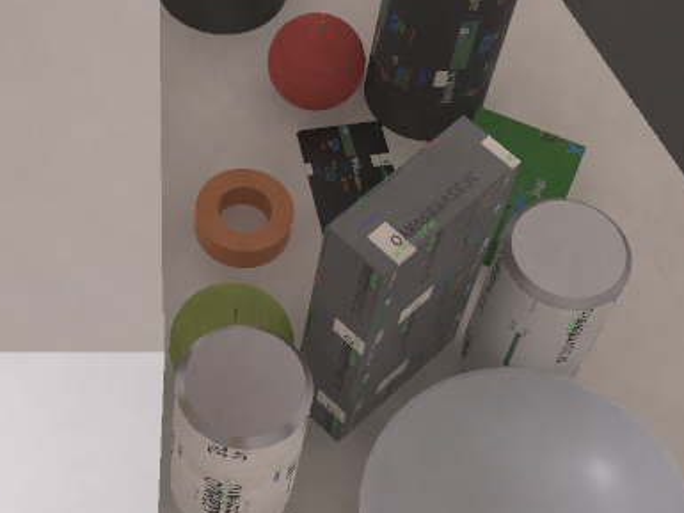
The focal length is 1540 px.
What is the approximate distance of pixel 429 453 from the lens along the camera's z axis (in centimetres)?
83.3

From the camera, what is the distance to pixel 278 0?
0.994 m

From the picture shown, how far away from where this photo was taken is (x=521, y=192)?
0.920 m

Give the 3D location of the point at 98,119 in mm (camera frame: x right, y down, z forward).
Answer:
(-73, -41, 458)

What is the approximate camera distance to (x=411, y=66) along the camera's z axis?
91.1 cm

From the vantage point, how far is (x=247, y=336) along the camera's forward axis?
74.2 cm

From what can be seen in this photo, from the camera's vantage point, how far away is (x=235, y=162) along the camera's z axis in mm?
942

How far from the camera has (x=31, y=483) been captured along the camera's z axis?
0.492 metres

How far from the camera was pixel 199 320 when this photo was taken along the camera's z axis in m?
0.815

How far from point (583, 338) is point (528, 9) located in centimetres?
30.3

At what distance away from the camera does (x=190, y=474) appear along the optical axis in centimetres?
76.4

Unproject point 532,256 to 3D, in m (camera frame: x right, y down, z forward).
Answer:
(0.095, 0.000, 0.785)

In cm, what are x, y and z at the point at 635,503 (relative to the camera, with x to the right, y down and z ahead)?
(15.4, 13.0, 82.9)
